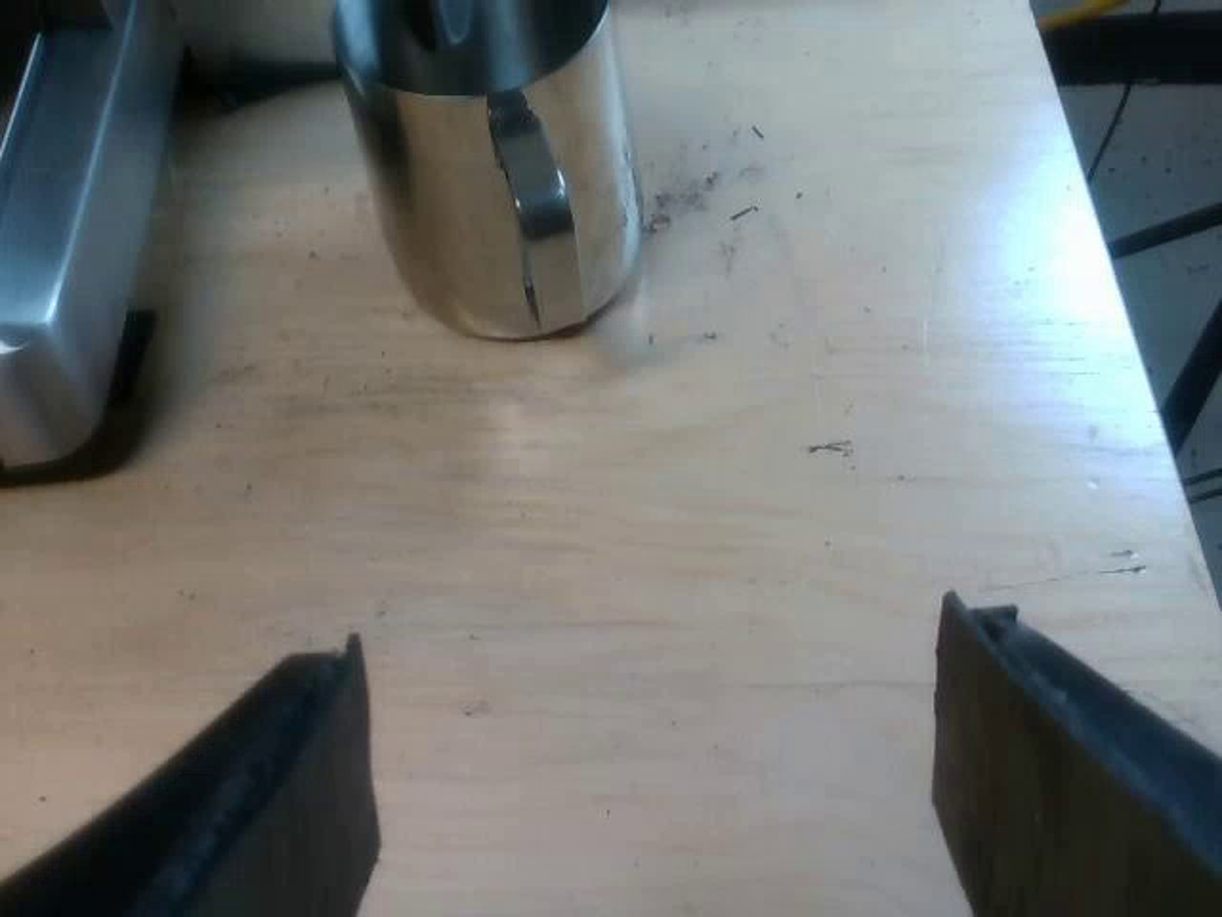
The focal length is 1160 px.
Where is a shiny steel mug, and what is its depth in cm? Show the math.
Location: (499, 170)
Opposite edges: (377, 180), (629, 137)
Size in pixels = sqrt((629 - 377)^2 + (180 - 137)^2) = 256 px
Physical size: about 7.0 cm
Distance = focal length * physical size / size in pixels = 1160 * 7.0 / 256 = 31.7 cm
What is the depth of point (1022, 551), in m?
0.305
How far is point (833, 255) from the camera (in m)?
0.365
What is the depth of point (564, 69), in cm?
28.2
